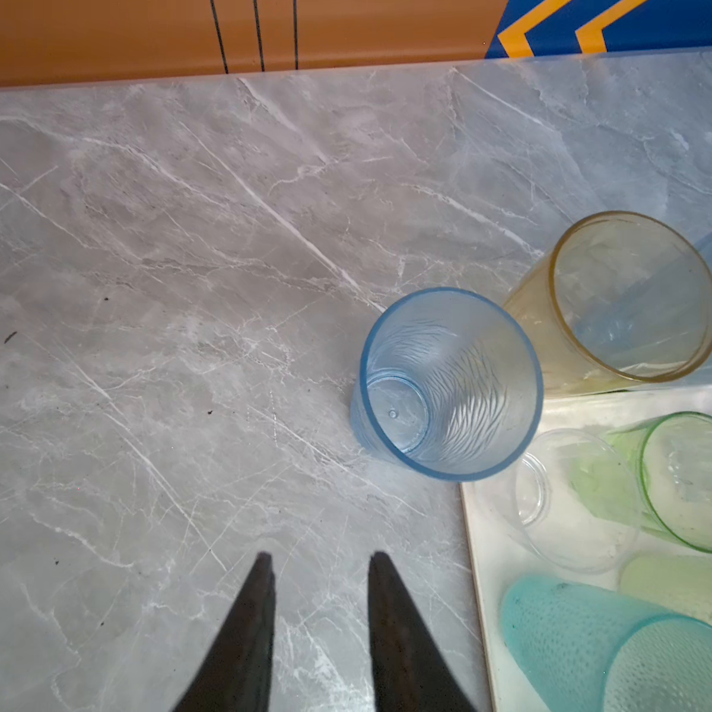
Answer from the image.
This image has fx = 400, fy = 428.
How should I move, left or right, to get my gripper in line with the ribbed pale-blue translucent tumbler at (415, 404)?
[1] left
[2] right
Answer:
2
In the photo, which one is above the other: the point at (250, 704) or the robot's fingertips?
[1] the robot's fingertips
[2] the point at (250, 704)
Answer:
1
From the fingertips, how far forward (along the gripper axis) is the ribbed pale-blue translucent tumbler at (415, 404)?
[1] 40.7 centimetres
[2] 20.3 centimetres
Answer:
2
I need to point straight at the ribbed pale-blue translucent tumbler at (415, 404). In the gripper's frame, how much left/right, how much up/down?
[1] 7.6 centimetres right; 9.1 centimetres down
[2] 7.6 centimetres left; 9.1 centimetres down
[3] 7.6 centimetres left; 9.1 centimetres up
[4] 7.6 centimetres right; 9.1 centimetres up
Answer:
1
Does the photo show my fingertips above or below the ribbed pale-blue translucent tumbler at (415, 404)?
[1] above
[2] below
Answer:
2
